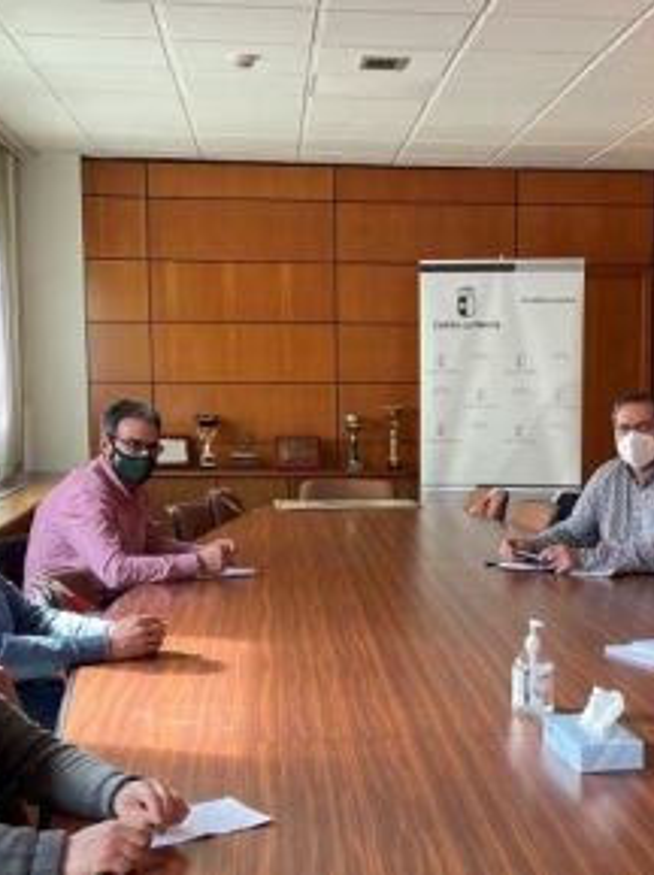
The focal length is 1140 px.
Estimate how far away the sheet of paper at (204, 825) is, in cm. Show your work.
Edges: (152, 843), (272, 817)
Actual size ≈ 19.0 cm
Size in the image = sqrt((272 - 152)^2 + (843 - 817)^2) = 123 px
Distance = focal length * actual size / size in the image = 1140 * 19.0 / 123 = 176.1 cm
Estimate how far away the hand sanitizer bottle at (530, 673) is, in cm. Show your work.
Edges: (534, 618), (532, 715)
Actual size ≈ 19.7 cm
Size in the image = sqrt((534 - 532)^2 + (715 - 618)^2) = 97 px
Distance = focal length * actual size / size in the image = 1140 * 19.7 / 97 = 231.5 cm
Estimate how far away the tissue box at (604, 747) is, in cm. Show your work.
Edges: (543, 742), (645, 746)
Actual size ≈ 17.9 cm
Size in the image = sqrt((645 - 543)^2 + (746 - 742)^2) = 102 px
Distance = focal length * actual size / size in the image = 1140 * 17.9 / 102 = 200.1 cm
